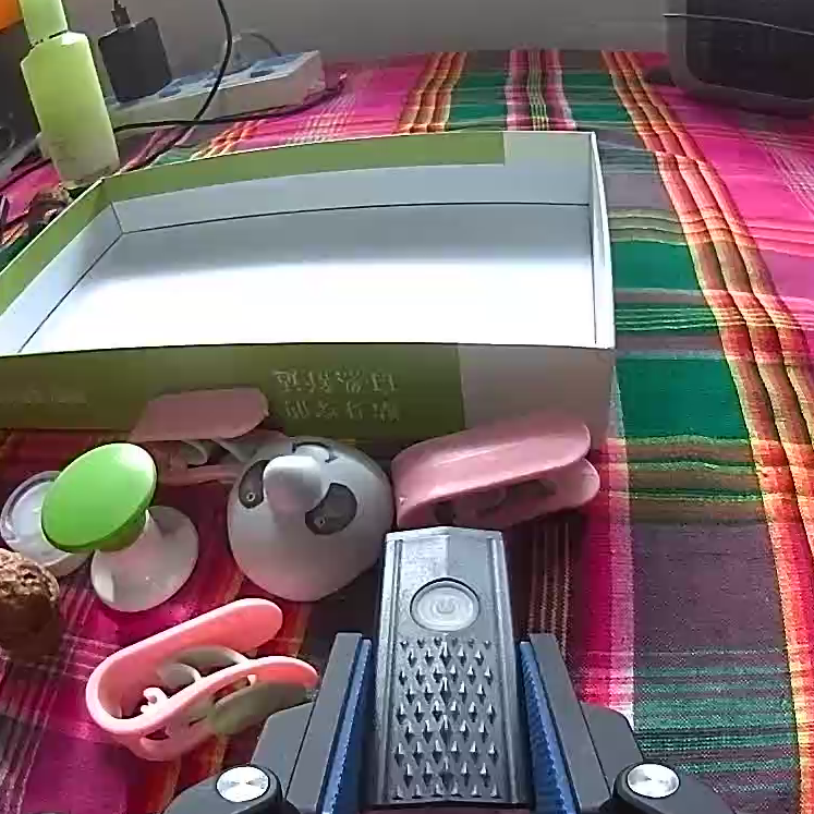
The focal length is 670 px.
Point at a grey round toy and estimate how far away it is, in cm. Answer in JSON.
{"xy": [306, 530], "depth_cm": 15.2}
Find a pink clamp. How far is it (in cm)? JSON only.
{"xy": [498, 471], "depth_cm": 14.8}
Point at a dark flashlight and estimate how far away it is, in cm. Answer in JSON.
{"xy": [442, 671], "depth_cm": 10.5}
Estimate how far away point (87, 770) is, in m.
0.13
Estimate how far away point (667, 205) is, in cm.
26.7
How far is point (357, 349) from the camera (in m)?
0.16
